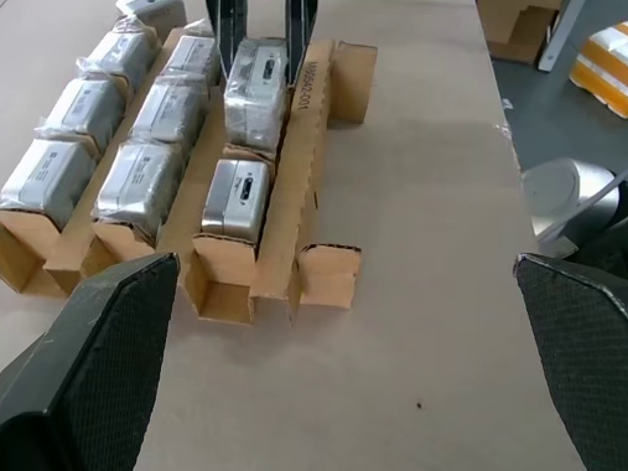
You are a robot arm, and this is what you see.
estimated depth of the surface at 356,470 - 18.4 centimeters
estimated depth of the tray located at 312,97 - 26.3 centimeters
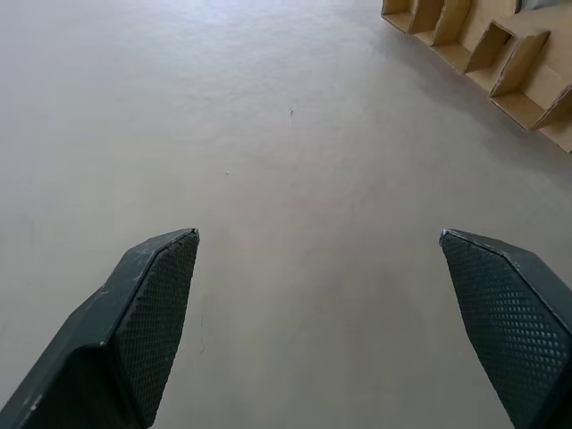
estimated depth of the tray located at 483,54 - 16.8 centimeters
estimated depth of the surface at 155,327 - 7.1 centimeters
